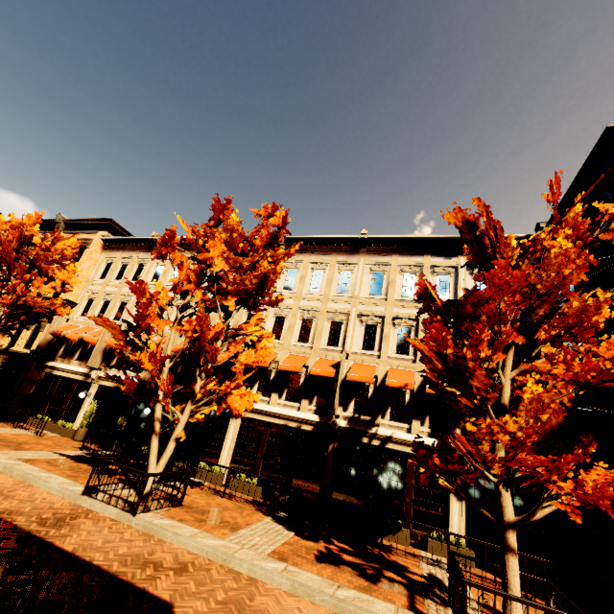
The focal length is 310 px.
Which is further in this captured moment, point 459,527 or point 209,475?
point 209,475

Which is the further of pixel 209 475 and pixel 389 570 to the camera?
pixel 209 475

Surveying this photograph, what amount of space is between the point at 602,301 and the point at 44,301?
20.9 m

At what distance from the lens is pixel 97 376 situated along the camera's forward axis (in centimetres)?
1861

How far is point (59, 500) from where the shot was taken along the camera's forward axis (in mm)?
8555

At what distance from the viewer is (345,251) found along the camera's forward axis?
17.5 metres

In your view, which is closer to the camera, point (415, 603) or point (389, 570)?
point (415, 603)

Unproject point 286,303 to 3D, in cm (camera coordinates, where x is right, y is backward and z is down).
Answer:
(-116, -1723, -19)

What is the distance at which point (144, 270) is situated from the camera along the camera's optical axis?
70.9ft

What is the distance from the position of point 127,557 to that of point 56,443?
12132mm

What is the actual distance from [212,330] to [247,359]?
1516 millimetres

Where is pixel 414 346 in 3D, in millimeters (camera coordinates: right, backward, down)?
(2751, -7824, 1015)

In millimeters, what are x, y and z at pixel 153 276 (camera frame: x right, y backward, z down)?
(-10646, -21359, -2103)

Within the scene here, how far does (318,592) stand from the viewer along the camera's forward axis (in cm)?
637

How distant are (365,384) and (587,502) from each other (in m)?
9.10

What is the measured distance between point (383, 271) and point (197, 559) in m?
13.8

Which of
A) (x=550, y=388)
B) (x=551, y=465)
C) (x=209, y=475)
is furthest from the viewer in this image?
(x=209, y=475)

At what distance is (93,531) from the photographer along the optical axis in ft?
23.5

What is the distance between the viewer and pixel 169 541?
7512mm

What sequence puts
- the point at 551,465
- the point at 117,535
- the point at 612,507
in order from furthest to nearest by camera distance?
the point at 612,507 → the point at 117,535 → the point at 551,465

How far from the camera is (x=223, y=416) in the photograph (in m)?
15.6

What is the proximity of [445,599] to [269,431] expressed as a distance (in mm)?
8986

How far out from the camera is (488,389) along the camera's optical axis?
23.2ft
